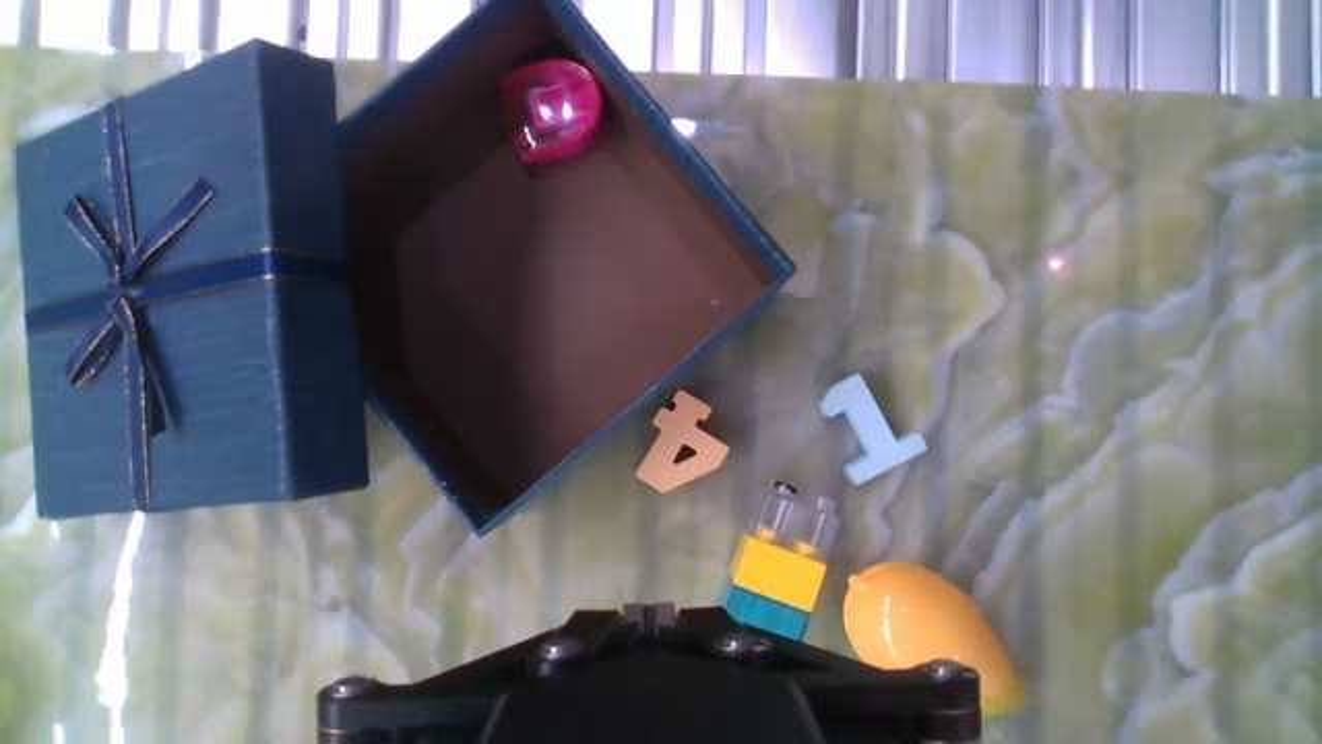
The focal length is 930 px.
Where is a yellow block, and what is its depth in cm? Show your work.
Position in the image: (773, 571)
Edge pixels: (733, 557), (819, 588)
Apparent size = sqrt((819 - 733)^2 + (588 - 557)^2) = 91 px
True size: about 3.4 cm
Distance = focal length * true size / apparent size = 930 * 3.4 / 91 = 34.7 cm
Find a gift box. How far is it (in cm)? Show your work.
Position in the image: (195, 375)
Edge pixels: (169, 80), (204, 504)
Apparent size = sqrt((204 - 169)^2 + (504 - 80)^2) = 425 px
True size: about 14.7 cm
Distance = focal length * true size / apparent size = 930 * 14.7 / 425 = 32.2 cm
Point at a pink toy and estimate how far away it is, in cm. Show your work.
Position in the image: (552, 94)
Edge pixels: (506, 122), (602, 98)
Apparent size = sqrt((602 - 506)^2 + (122 - 98)^2) = 99 px
True size: about 4.2 cm
Distance = focal length * true size / apparent size = 930 * 4.2 / 99 = 39.5 cm
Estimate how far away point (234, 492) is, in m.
0.308
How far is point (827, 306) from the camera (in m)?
0.392
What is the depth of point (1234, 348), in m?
0.387
